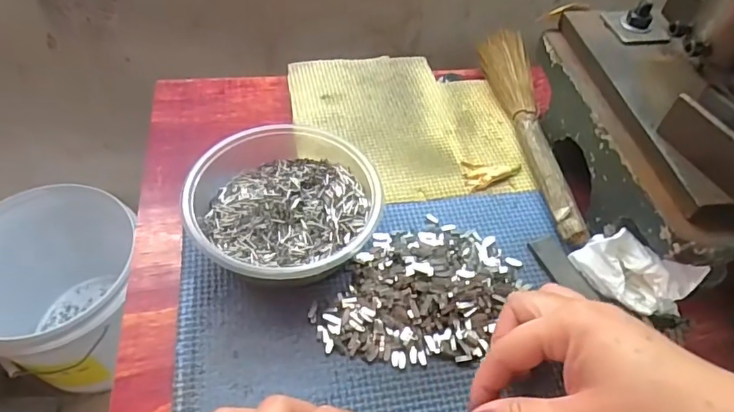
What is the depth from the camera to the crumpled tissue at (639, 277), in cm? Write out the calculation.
Opposite edges: (581, 248), (687, 296)
Actual size across the view ≈ 7.2 cm
Size in the image = √((687 − 581)² + (296 − 248)²) = 116 px
Focal length ≈ 520 px
Depth = focal length × actual size ÷ size in the image = 520 × 7.2 ÷ 116 = 32.3 cm
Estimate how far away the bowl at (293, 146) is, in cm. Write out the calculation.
Opposite edges: (180, 203), (383, 203)
Actual size across the view ≈ 12.6 cm
Size in the image = 383 − 180 = 203 px
Depth = focal length × actual size ÷ size in the image = 520 × 12.6 ÷ 203 = 32.3 cm
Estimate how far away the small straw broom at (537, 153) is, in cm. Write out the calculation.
Opposite edges: (498, 31), (572, 245)
Actual size across the view ≈ 18.1 cm
Size in the image = √((572 − 498)² + (245 − 31)²) = 226 px
Depth = focal length × actual size ÷ size in the image = 520 × 18.1 ÷ 226 = 41.6 cm
